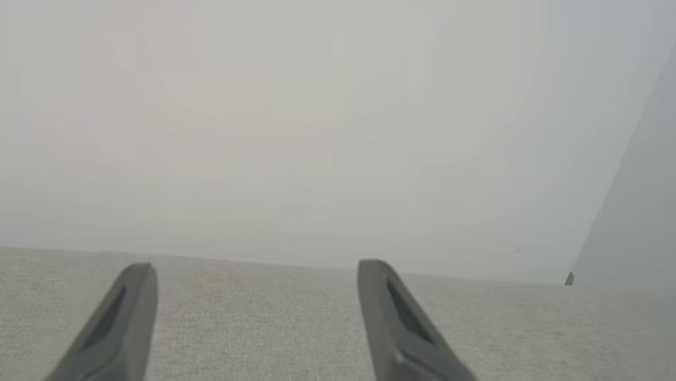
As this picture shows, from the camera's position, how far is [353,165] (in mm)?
644

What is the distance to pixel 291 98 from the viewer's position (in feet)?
1.910

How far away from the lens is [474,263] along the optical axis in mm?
769

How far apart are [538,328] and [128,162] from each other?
44.1 centimetres

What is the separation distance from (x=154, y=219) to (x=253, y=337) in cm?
31.2

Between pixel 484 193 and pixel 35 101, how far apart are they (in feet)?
1.870

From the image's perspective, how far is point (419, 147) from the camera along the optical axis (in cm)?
65.9

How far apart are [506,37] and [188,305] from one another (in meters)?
0.485

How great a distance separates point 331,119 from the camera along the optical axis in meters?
0.608

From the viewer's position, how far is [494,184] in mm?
717

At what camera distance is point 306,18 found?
0.549 m

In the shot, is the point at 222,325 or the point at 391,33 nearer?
the point at 222,325

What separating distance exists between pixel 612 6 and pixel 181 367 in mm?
641

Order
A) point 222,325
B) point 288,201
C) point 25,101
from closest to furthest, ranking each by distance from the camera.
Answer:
point 222,325 → point 25,101 → point 288,201

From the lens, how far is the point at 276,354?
0.329 m

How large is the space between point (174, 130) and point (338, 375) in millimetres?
352

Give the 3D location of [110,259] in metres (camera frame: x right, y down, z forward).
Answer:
(-0.192, 0.059, 0.407)

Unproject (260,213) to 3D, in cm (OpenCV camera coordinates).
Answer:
(-9.9, 2.9, 63.5)

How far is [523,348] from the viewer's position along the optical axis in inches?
15.15

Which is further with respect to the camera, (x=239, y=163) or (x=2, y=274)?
(x=239, y=163)

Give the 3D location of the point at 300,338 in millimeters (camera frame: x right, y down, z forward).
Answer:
(-26, 101, 347)

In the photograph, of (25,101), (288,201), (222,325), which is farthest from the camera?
(288,201)

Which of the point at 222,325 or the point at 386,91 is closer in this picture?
the point at 222,325
